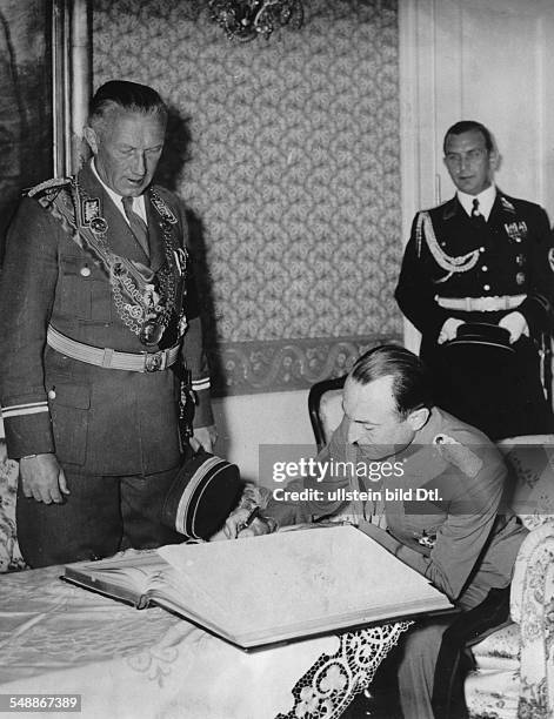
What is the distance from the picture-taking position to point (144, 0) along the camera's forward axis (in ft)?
7.67

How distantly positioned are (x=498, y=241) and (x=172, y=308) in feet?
4.18

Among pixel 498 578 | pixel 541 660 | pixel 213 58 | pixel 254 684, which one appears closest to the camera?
pixel 254 684

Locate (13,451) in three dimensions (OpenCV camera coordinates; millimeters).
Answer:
(-474, 166, 1559)

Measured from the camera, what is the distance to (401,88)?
2.76 meters

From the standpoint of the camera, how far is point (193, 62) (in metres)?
2.42

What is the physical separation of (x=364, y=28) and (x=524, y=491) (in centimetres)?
156

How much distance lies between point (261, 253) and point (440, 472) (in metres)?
1.27

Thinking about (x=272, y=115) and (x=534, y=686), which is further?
(x=272, y=115)

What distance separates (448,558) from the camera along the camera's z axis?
1348 mm

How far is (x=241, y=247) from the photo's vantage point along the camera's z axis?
2.58 metres

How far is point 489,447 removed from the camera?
149 cm

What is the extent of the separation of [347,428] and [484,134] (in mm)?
1436

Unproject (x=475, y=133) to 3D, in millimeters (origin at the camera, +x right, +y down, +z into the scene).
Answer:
(606, -690, 2641)

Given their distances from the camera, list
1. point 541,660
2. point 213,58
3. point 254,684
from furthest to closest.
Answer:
point 213,58
point 541,660
point 254,684

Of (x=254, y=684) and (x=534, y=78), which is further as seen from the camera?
(x=534, y=78)

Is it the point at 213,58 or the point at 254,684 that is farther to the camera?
the point at 213,58

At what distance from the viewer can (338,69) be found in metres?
2.67

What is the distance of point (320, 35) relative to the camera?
2645mm

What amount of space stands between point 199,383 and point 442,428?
1.78 feet

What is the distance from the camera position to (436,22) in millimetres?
2691

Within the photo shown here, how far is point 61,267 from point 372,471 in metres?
0.68

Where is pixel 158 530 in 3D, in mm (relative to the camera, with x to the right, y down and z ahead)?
(-231, 333, 1686)
